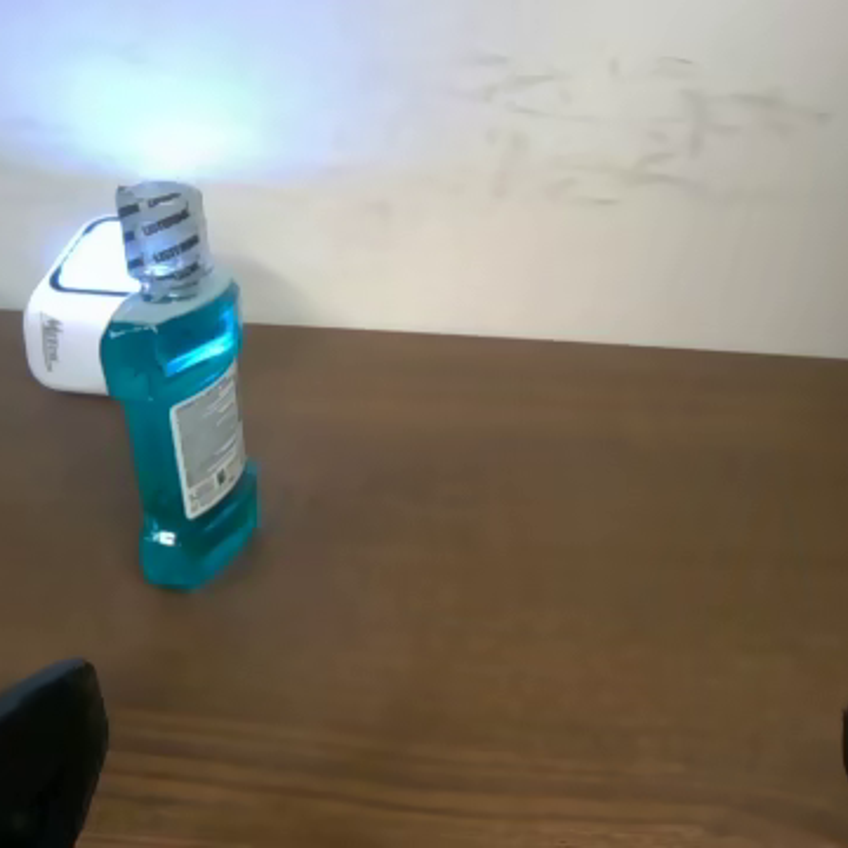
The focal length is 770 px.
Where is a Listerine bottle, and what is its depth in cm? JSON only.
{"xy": [173, 340], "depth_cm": 29.9}
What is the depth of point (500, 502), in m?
0.431
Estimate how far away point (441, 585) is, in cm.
36.8
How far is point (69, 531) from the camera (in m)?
0.388
